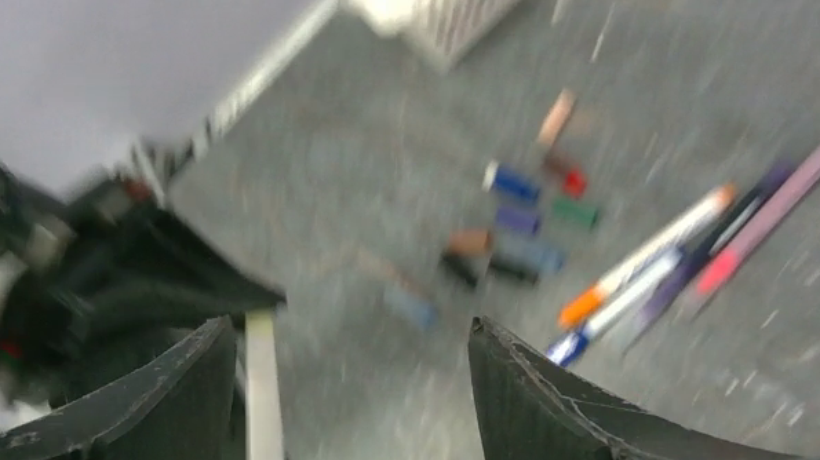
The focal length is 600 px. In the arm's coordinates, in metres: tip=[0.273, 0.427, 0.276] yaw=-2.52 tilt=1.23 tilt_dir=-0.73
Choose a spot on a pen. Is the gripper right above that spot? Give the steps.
Pen: at (711, 205)
Going straight down, the gripper lands at: (579, 393)
Offset right in the picture ~ 0.088 m
Offset up in the picture ~ 0.106 m
Picture right, in the arm's axes = (cos(yaw), sin(yaw)) = (cos(-2.52), sin(-2.52)) = (-0.813, -0.582)
Picture up, in the arm's axes = (-sin(yaw), cos(yaw)) = (0.582, -0.813)
Move = offset right * picture right + offset up * picture up = 0.088 * (-0.813, -0.582) + 0.106 * (0.582, -0.813) = (-0.010, -0.137) m
Goal = tip + move = (0.273, 0.427) + (-0.010, -0.137) = (0.263, 0.290) m
Length of the move = sqrt((-0.010)**2 + (-0.137)**2) = 0.137 m
Lined up (within 0.02 m)? 0.137 >= 0.02, so no
